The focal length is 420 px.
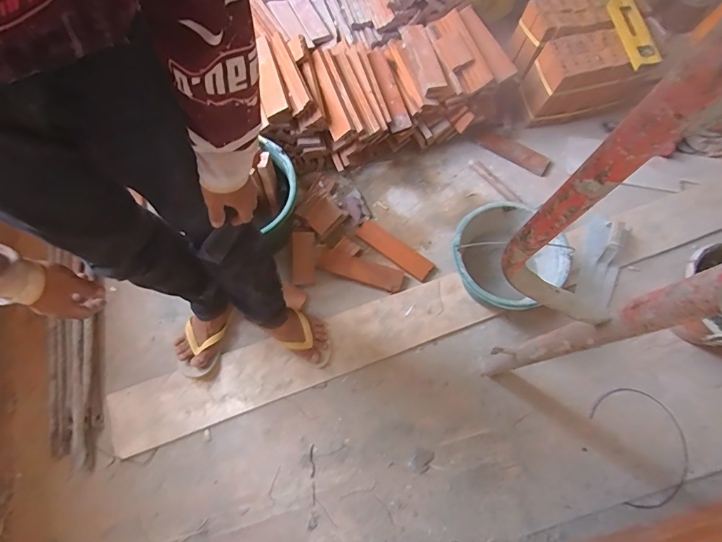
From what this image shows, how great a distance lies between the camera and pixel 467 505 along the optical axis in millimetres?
970

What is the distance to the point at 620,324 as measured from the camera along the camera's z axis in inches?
20.17

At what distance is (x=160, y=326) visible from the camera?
1.12 m

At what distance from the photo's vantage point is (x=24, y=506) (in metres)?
0.95

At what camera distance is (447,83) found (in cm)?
113.6

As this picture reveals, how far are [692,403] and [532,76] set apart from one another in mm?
969

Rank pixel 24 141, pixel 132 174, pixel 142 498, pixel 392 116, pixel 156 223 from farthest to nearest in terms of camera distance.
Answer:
pixel 392 116 > pixel 142 498 > pixel 156 223 > pixel 132 174 > pixel 24 141

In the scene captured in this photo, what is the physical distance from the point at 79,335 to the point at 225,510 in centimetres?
55.0

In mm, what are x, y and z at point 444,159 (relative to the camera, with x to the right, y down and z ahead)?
(264, -352, 1326)

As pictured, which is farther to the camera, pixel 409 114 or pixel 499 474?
pixel 409 114

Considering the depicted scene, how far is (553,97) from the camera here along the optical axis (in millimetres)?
1239

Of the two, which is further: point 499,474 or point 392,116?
point 392,116

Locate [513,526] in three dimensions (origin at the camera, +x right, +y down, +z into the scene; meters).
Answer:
(0.343, 0.573, 0.947)

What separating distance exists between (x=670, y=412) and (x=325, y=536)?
86.7 cm

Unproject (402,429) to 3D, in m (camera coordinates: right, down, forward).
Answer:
(0.101, 0.384, 1.024)

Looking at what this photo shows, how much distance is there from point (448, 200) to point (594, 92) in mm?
527

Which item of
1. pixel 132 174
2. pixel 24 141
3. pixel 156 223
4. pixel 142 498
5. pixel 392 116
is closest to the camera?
pixel 24 141

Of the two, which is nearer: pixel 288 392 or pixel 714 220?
pixel 288 392

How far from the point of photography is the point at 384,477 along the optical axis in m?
0.97

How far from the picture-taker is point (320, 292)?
113.0 cm

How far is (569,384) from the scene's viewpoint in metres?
1.05

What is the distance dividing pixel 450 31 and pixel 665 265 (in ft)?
2.80

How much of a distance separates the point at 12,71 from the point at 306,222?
2.678ft
